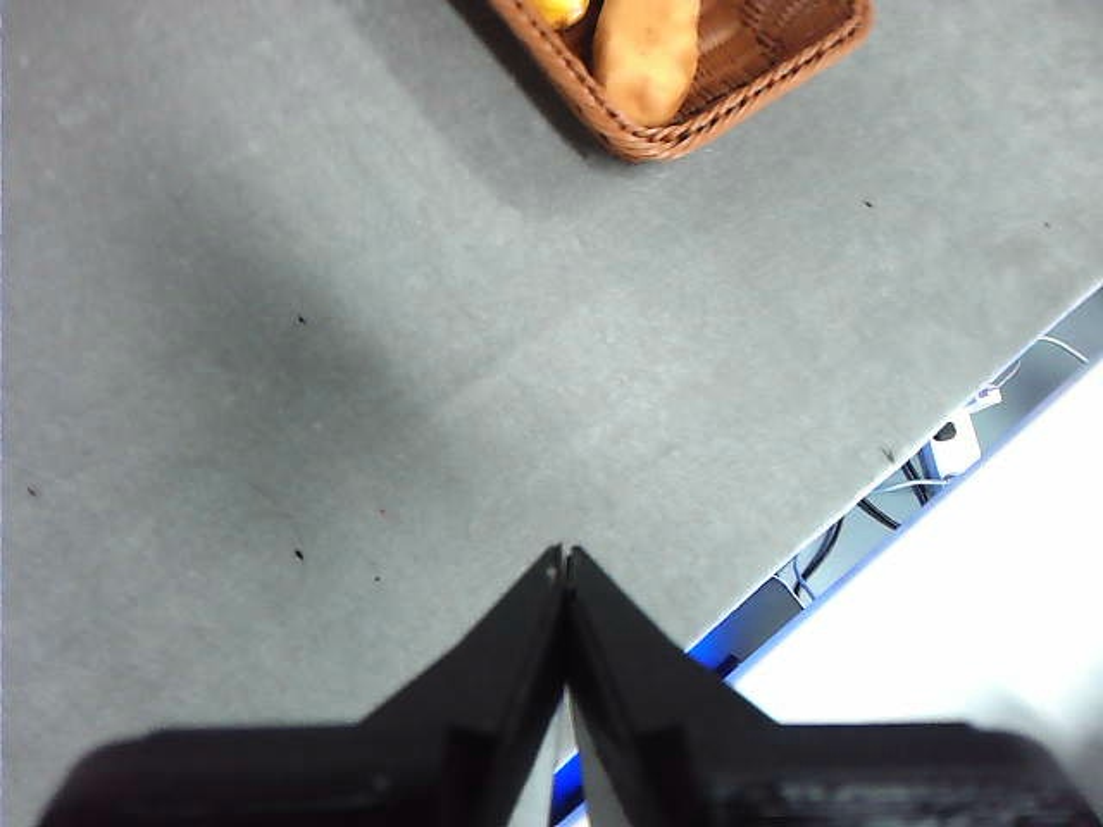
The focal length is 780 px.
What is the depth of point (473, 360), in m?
0.42
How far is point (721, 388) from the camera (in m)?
0.44
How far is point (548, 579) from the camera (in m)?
0.12
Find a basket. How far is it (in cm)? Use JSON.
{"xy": [764, 47], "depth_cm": 50.8}
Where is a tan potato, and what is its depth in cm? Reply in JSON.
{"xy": [645, 38], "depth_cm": 43.3}
